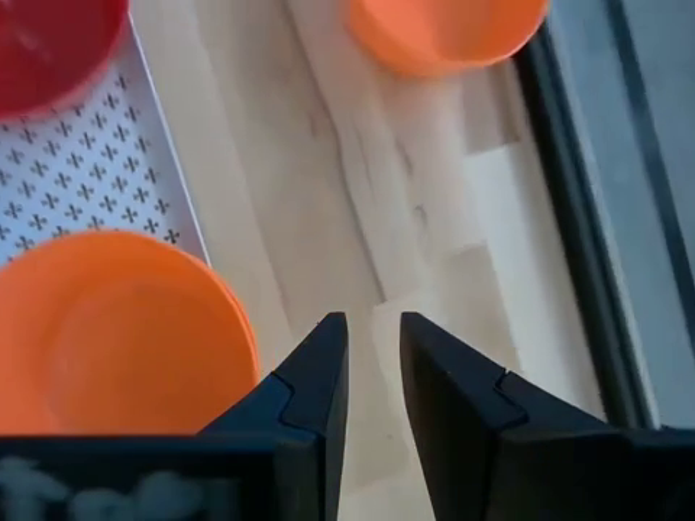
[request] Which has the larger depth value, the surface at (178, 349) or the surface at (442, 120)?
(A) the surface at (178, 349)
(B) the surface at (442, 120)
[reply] B
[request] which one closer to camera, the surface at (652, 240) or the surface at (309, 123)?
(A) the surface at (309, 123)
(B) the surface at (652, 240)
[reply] A
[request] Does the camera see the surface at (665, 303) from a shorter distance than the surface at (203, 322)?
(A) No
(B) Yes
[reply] A
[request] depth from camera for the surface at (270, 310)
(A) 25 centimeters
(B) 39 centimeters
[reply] A
